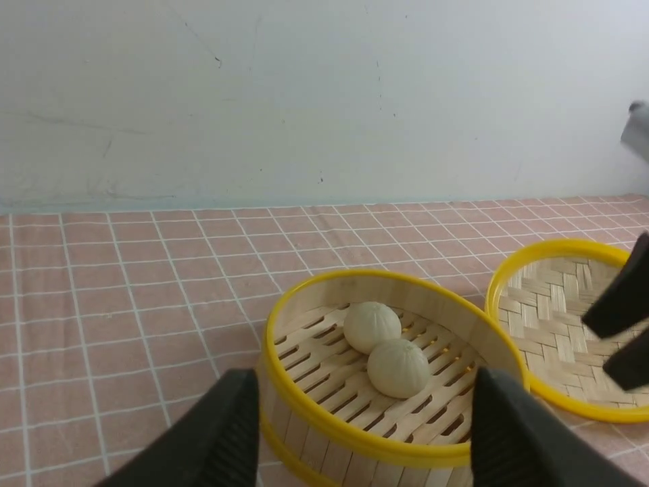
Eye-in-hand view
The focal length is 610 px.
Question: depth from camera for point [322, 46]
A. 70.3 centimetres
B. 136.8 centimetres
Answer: A

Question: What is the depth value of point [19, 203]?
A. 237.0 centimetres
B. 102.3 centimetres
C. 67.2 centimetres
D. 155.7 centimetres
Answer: C

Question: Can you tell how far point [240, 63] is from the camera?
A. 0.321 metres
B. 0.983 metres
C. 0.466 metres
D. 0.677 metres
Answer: D

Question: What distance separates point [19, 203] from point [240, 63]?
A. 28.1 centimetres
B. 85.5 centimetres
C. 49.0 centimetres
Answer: A

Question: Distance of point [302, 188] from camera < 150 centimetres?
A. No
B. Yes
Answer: B

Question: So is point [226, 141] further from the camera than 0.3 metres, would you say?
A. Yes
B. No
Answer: A

